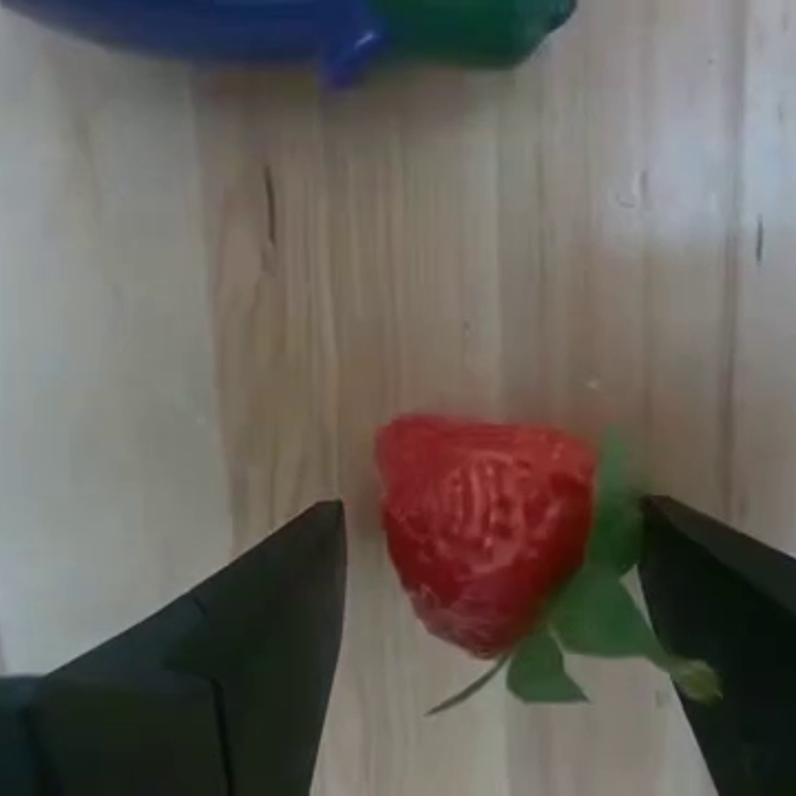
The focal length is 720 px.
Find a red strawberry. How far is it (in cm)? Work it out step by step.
Location: (489, 485)
Opposite edges: (464, 649), (490, 424)
Span in pixels = sqrt((490 - 464)^2 + (649 - 424)^2) = 226 px
True span ≈ 3.0 cm
Distance from the camera = focal length * true span / span in pixels = 720 * 3.0 / 226 = 9.6 cm
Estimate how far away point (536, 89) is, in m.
0.100
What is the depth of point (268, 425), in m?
0.113
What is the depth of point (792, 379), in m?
0.105
